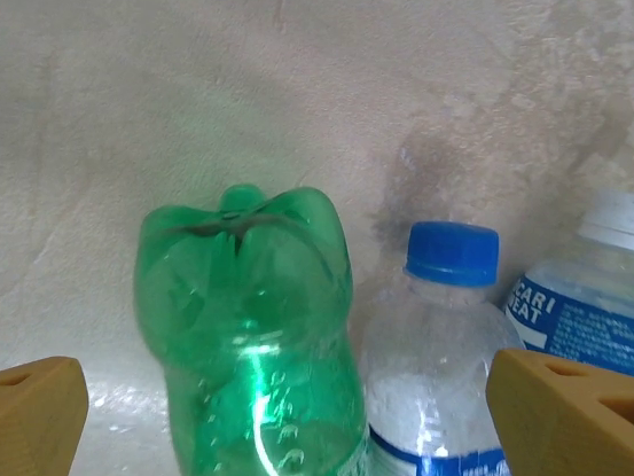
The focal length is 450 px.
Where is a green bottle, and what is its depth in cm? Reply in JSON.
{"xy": [250, 326], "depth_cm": 10.8}
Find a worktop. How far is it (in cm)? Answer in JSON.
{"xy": [145, 76], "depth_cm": 13.8}
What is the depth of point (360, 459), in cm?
12.9
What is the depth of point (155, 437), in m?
0.165
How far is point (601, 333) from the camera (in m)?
0.157
